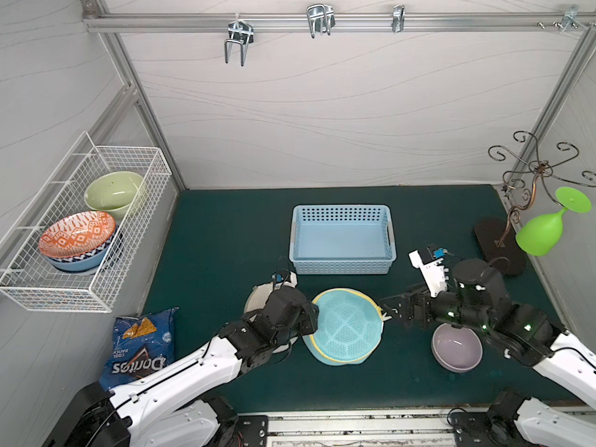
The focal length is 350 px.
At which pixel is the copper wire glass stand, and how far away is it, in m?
(515, 182), 1.234 m
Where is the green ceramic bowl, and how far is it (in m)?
(113, 192), 0.749 m
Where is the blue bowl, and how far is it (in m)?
(90, 264), 0.585 m
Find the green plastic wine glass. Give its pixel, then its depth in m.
(539, 234), 0.816 m
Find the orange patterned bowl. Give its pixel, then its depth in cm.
(99, 226), 66.1 cm
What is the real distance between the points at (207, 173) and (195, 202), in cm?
11.0
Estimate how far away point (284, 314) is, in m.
0.630
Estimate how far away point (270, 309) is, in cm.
62.6
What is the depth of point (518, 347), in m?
0.506
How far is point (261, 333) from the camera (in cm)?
63.0
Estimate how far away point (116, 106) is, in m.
0.873
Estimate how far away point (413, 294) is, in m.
0.625
